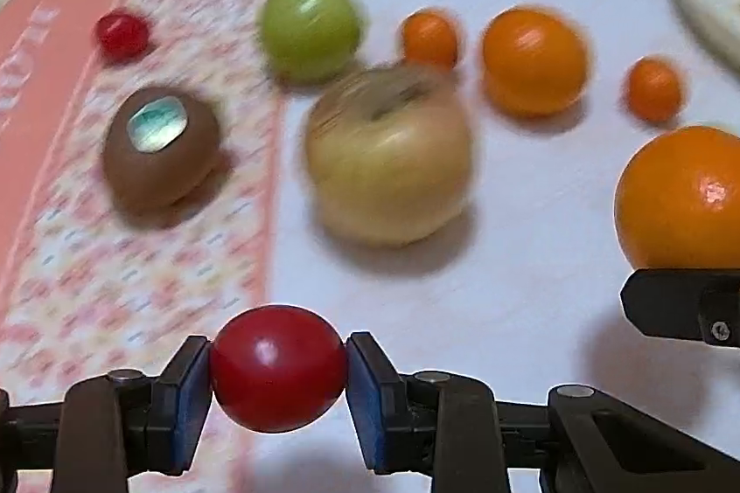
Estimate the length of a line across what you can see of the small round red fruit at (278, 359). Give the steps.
Actual size ≈ 2.9 cm
Opposite edges: (278, 305), (278, 432)
Apparent size = 432 − 305 = 127 px
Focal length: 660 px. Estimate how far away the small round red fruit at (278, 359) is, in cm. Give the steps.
Depth = focal length × actual size / apparent size = 660 × 2.9 / 127 = 15.1 cm
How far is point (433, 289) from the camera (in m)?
0.256
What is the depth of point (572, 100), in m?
0.302
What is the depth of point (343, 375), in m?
0.144
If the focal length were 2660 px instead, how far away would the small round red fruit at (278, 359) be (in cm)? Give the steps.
Depth = focal length × actual size / apparent size = 2660 × 2.9 / 127 = 60.7 cm
